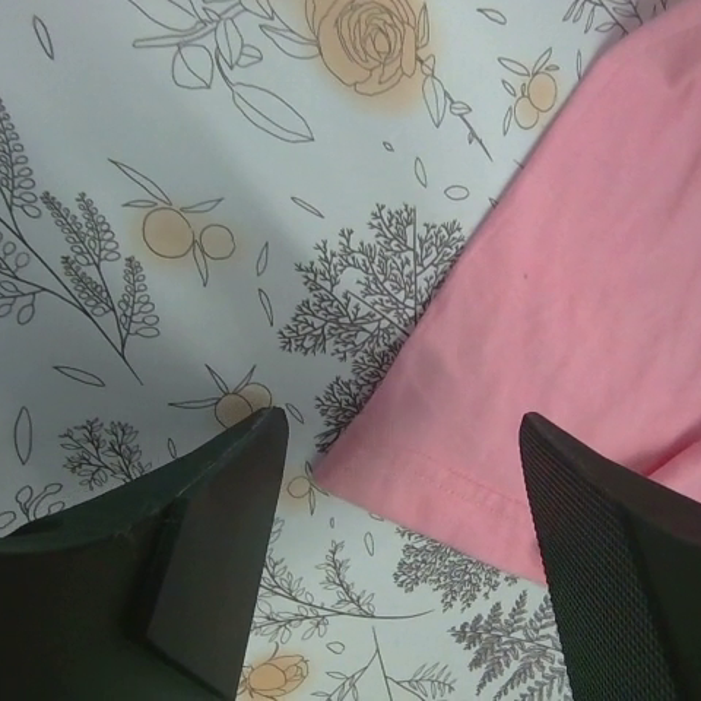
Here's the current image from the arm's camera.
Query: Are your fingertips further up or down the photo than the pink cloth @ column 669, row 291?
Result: down
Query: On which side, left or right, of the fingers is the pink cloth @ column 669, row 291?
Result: right
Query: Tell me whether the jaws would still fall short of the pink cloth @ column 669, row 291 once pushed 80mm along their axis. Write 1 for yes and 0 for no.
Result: 0
